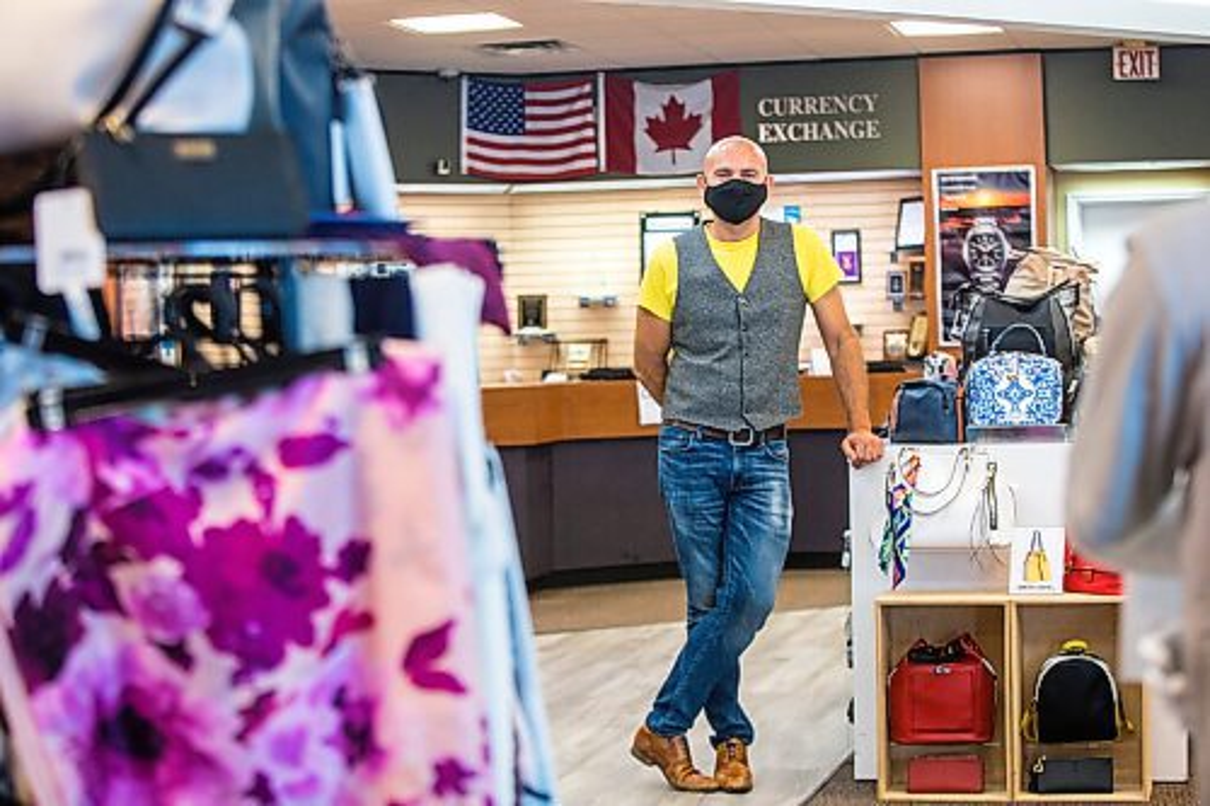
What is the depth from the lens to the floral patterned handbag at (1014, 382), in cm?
578.5
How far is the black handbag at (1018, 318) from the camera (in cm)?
598.8
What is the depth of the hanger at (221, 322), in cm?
216.6
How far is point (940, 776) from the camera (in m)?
5.570
